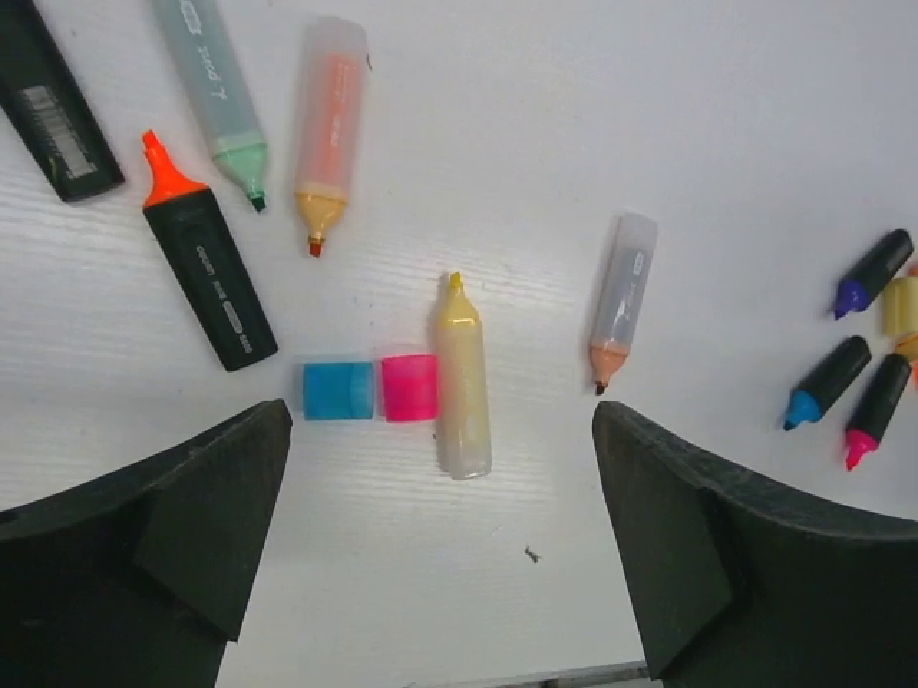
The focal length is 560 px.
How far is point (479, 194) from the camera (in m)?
0.284
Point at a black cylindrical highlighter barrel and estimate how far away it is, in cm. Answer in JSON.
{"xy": [190, 228], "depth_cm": 22.1}
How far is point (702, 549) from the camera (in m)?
0.086
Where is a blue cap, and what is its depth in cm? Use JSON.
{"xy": [339, 393], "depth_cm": 25.2}
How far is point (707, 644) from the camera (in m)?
0.085
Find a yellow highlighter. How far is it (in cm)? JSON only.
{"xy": [464, 422], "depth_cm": 27.6}
